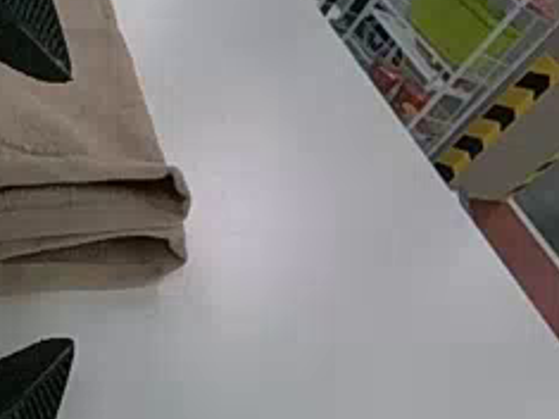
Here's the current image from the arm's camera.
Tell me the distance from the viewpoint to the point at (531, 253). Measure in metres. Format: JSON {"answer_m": 2.92}
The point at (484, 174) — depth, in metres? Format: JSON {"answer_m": 2.73}
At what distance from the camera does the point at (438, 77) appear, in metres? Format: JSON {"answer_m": 2.14}
